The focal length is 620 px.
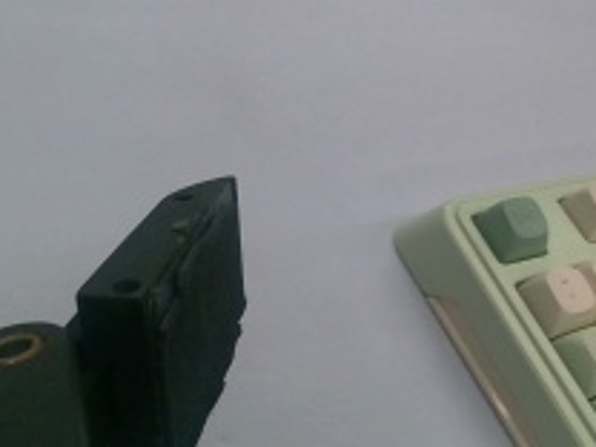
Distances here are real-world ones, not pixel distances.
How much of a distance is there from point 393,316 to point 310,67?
141 millimetres

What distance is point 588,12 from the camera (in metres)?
0.401

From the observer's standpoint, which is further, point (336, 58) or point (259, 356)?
point (336, 58)

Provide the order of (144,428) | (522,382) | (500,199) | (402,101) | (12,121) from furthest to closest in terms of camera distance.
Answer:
1. (402,101)
2. (12,121)
3. (500,199)
4. (522,382)
5. (144,428)

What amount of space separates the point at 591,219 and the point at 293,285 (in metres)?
0.101

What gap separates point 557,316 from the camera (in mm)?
168

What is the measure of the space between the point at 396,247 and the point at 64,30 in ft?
0.569

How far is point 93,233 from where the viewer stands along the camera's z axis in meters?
0.205

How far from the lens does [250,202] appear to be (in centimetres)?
22.6

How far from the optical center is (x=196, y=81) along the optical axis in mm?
270

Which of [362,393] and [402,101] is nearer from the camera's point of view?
[362,393]

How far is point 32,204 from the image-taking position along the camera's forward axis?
209 millimetres

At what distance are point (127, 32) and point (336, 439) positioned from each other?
0.204 meters

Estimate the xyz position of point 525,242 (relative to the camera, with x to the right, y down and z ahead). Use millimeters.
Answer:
(69, 6, 183)

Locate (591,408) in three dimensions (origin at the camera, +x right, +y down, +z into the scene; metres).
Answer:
(0.078, 0.049, 0.157)

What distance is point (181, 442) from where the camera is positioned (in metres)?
0.078

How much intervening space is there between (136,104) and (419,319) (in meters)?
0.139

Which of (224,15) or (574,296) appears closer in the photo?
(574,296)

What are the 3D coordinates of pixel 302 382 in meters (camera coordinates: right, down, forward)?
(0.002, 0.046, 0.180)

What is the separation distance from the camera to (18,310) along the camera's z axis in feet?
0.598

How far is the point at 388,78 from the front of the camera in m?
0.299

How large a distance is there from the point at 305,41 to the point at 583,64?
0.168 m

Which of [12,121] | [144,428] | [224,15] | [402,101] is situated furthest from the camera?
[224,15]
